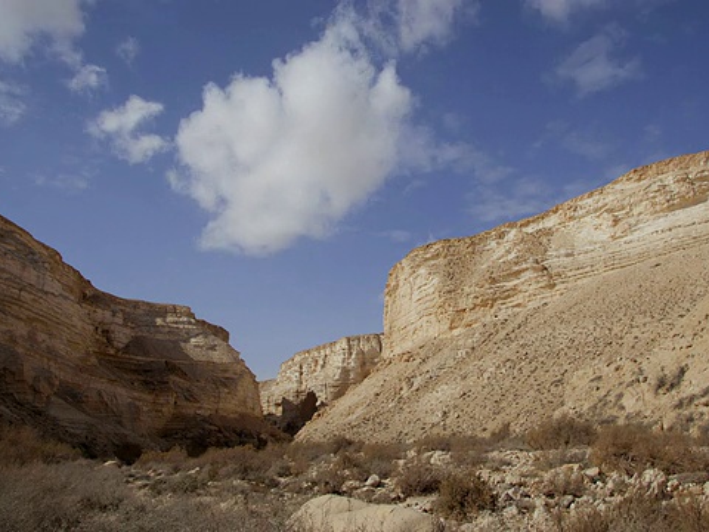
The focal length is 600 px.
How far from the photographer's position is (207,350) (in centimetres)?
4313

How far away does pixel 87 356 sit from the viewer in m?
32.9

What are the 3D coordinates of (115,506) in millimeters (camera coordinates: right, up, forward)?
(-3728, -3767, 9677)

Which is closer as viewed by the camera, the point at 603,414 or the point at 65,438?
the point at 603,414

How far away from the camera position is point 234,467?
16425 millimetres

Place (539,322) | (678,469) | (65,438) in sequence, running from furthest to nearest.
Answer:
(539,322), (65,438), (678,469)

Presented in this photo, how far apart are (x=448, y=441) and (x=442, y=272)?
70.5 ft

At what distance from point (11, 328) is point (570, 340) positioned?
23.6 meters

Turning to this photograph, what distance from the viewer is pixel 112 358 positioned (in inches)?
1430

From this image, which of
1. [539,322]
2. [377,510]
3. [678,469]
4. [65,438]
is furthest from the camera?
[539,322]

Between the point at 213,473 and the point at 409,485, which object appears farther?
the point at 213,473

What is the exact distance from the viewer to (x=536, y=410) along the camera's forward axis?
66.3ft

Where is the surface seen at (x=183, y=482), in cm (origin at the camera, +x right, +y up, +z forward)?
(-384, -490, 1387)

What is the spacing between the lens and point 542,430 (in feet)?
52.6

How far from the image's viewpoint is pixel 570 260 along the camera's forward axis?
3204cm

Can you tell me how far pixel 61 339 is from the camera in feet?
101

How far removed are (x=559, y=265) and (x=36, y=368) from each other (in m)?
25.8

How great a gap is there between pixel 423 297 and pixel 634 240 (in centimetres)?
1481

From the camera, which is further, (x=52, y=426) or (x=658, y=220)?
(x=658, y=220)

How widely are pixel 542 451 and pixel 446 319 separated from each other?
2393 centimetres

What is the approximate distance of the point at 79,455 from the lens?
21.0m

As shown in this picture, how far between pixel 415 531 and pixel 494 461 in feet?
22.8

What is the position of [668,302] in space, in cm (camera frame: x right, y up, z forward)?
(1186, -137, 2206)
